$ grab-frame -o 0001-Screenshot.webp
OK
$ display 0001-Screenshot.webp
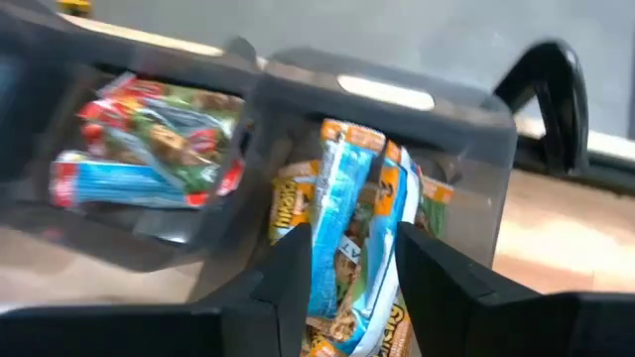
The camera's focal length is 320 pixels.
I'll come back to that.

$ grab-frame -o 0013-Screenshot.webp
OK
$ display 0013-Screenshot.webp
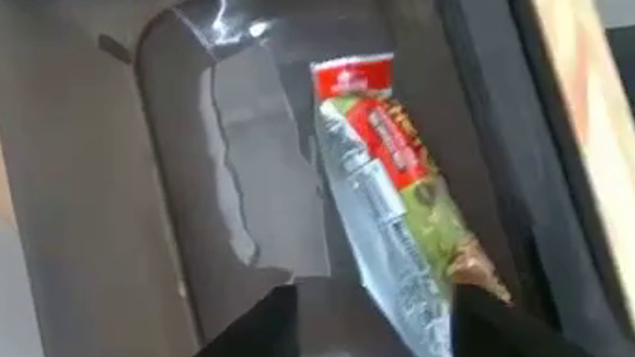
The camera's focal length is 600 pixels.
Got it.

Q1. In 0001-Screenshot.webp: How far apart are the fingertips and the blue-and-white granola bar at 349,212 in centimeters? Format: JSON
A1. {"result_cm": 7.4}

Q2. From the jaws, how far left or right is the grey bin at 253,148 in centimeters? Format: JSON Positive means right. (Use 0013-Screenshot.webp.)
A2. {"right_cm": -3.4}

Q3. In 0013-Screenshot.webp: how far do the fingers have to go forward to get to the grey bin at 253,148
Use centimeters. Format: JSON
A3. {"result_cm": 12.6}

